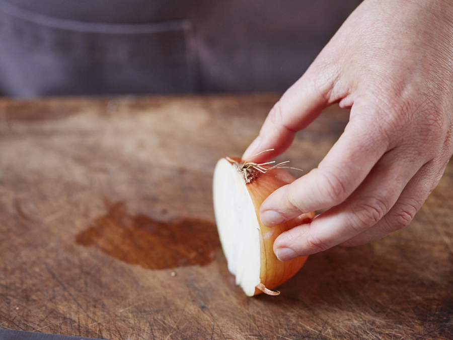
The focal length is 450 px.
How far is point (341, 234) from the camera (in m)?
0.221
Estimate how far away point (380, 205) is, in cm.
21.4
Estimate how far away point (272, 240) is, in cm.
23.8
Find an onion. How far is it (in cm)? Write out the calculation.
Location: (248, 226)
Opposite edges: (237, 158), (266, 293)
Span in pixels = sqrt((266 - 237)^2 + (293 - 158)^2) = 138 px
Actual span ≈ 7.8 cm
Depth = focal length * actual span / span in pixels = 450 * 7.8 / 138 = 25.4 cm
